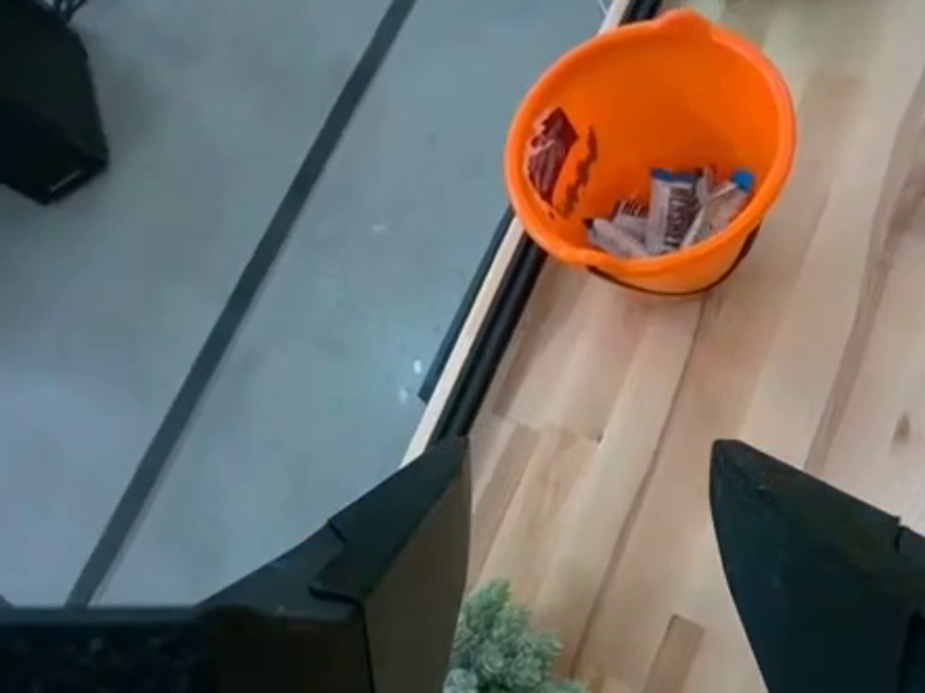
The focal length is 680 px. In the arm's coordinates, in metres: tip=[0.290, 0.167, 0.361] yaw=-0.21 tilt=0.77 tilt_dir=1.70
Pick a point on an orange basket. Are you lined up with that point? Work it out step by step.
Orange basket: at (662, 95)
Spot straight below the gripper: (723, 575)
Error right in the picture ≈ -0.005 m
Error up in the picture ≈ 0.303 m
Picture right, in the arm's axes = (cos(yaw), sin(yaw)) = (cos(-0.21), sin(-0.21)) = (0.978, -0.208)
Picture up, in the arm's axes = (-sin(yaw), cos(yaw)) = (0.208, 0.978)
Move = error right * picture right + error up * picture up = -0.005 * (0.978, -0.208) + 0.303 * (0.208, 0.978) = (0.058, 0.297) m
Target = tip + move = (0.290, 0.167) + (0.058, 0.297) = (0.348, 0.464) m
Length of the move = sqrt(0.058^2 + 0.297^2) = 0.303 m
Lined up (within 0.02 m)? 0.303 >= 0.02, so no
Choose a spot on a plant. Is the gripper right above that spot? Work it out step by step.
Plant: at (505, 687)
Spot straight below the gripper: (723, 575)
Error right in the picture ≈ -0.112 m
Error up in the picture ≈ -0.060 m
Picture right, in the arm's axes = (cos(yaw), sin(yaw)) = (cos(-0.21), sin(-0.21)) = (0.978, -0.208)
Picture up, in the arm's axes = (-sin(yaw), cos(yaw)) = (0.208, 0.978)
Move = error right * picture right + error up * picture up = -0.112 * (0.978, -0.208) + (-0.060) * (0.208, 0.978) = (-0.122, -0.035) m
Target = tip + move = (0.290, 0.167) + (-0.122, -0.035) = (0.168, 0.132) m
Length of the move = sqrt((-0.122)^2 + (-0.035)^2) = 0.127 m
Lined up (within 0.02 m)? 0.127 >= 0.02, so no
